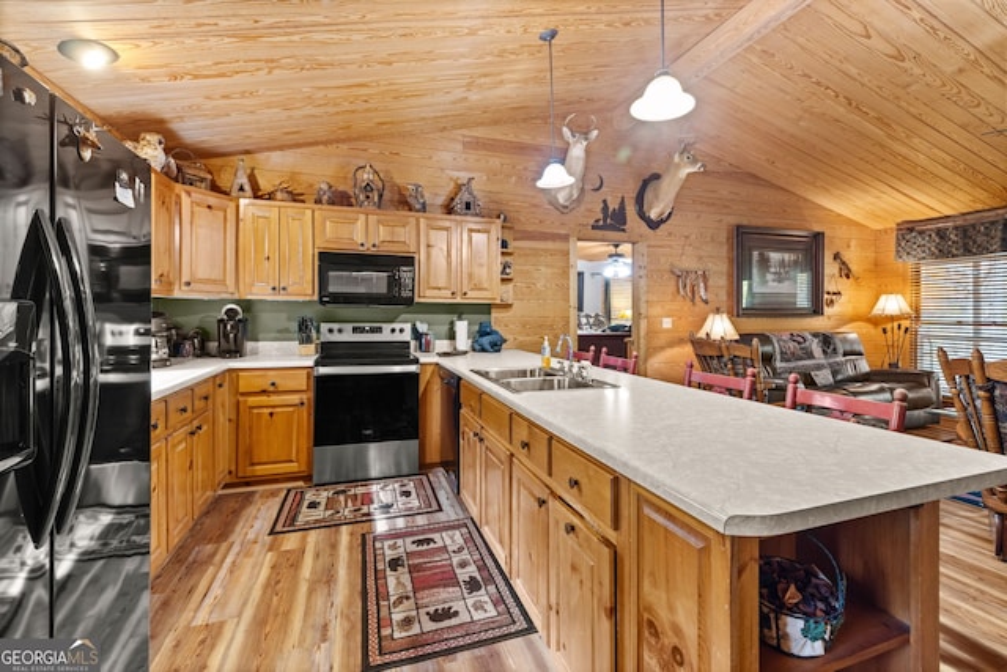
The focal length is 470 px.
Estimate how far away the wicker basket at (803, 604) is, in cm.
97.5
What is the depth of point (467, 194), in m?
4.074
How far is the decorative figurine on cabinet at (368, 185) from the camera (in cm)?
382.0
